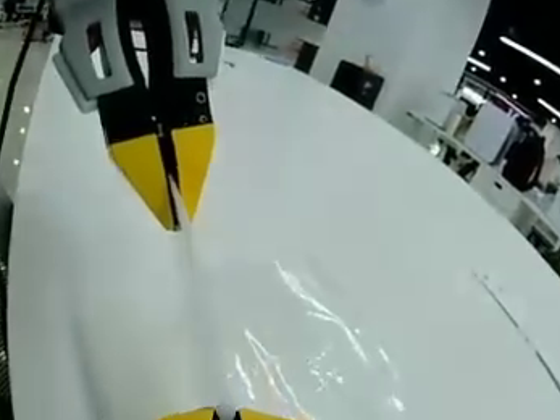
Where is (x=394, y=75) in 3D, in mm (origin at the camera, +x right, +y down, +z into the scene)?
(927, -1061, 2442)

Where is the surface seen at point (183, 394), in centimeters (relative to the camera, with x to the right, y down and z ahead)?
(-5.4, 10.8, 17.3)

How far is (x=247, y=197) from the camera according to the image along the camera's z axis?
39.3 cm

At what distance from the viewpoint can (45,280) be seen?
7.60 inches

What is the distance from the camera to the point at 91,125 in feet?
1.343

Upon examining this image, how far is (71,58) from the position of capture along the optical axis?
0.115 meters

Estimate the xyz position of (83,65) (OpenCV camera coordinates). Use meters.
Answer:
(-0.080, -0.064, 0.118)

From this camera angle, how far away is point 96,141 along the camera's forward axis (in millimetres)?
376

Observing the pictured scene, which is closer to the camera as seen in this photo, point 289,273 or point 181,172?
point 181,172

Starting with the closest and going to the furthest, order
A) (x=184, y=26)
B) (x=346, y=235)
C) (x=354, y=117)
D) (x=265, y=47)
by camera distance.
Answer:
(x=184, y=26), (x=346, y=235), (x=354, y=117), (x=265, y=47)

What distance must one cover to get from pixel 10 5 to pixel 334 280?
4.896 m

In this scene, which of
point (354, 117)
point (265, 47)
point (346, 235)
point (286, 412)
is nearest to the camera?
point (286, 412)

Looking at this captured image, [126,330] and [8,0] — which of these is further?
[8,0]

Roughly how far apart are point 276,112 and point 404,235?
44.4 cm

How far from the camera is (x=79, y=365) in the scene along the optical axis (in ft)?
0.516

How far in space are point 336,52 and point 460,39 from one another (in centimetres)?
120.5

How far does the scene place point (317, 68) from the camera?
2.860 meters

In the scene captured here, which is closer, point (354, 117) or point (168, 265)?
point (168, 265)

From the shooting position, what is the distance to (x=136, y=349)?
0.184m

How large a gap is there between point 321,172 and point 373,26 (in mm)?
2473

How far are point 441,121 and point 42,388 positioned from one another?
2.843 metres

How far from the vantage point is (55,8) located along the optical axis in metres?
0.104

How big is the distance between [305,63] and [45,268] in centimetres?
326.3
